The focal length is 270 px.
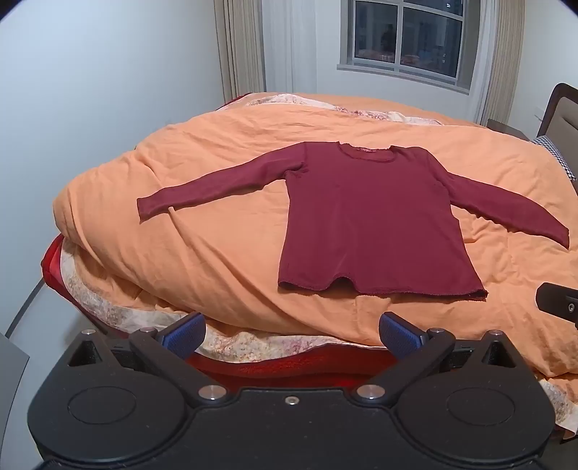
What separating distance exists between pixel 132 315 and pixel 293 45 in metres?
2.94

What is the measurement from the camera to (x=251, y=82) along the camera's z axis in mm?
2600

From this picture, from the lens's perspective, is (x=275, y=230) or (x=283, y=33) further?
(x=283, y=33)

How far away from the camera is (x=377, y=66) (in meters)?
2.52

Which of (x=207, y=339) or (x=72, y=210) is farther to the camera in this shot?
(x=72, y=210)

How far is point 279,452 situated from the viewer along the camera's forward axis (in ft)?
0.14

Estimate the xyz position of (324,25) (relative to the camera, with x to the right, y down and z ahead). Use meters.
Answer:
(0.312, -2.321, 2.046)

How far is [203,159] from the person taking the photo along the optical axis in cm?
73.6

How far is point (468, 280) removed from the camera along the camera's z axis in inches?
16.06

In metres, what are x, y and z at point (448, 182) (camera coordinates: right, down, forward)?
(0.400, -0.183, 0.610)

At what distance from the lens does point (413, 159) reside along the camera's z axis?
70.3 centimetres

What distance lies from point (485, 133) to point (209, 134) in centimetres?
104.8

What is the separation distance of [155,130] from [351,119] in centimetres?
167.4

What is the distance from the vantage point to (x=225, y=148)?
0.78 m

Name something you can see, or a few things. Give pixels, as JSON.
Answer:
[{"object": "window", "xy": [408, 36]}]

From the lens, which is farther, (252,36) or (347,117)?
(252,36)

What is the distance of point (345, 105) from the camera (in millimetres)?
1407

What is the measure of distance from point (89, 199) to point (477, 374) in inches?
33.19
